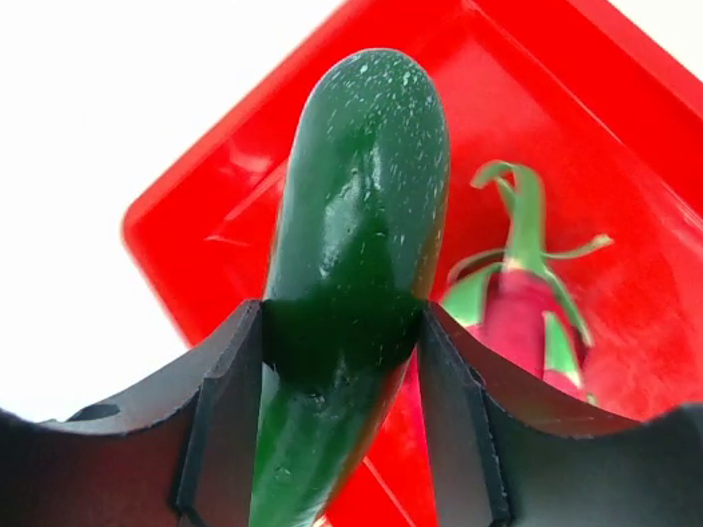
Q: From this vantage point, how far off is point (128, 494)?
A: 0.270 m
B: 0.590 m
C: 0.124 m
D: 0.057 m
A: D
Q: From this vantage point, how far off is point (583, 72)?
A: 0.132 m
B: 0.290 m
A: B
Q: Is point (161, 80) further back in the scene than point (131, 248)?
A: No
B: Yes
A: B
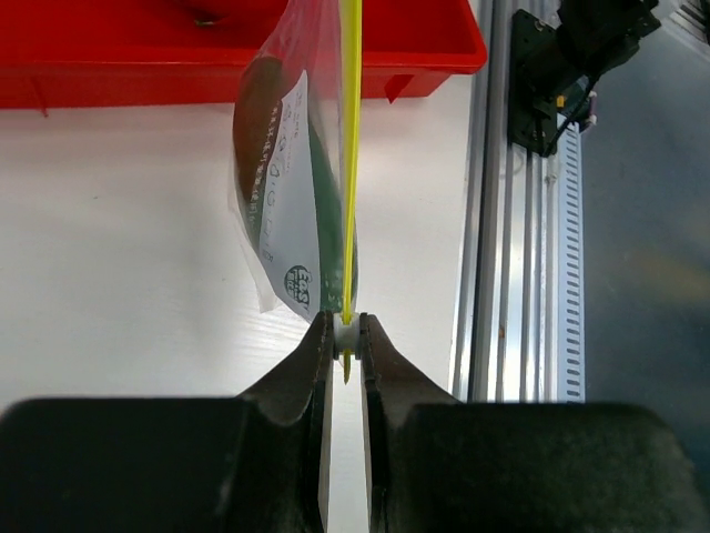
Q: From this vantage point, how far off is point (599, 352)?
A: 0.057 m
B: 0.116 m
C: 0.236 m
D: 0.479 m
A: D
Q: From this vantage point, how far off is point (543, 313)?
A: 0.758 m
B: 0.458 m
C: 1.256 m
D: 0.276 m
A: B
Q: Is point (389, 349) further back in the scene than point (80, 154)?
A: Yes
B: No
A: B
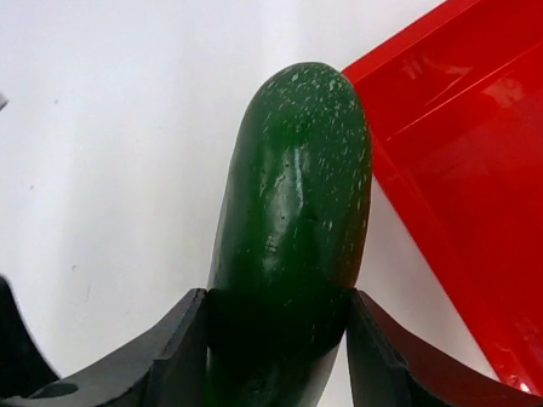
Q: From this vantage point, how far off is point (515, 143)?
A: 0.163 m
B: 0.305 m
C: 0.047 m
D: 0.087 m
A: B
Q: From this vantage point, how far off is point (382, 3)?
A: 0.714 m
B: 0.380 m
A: B
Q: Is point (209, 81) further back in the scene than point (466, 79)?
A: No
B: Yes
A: B
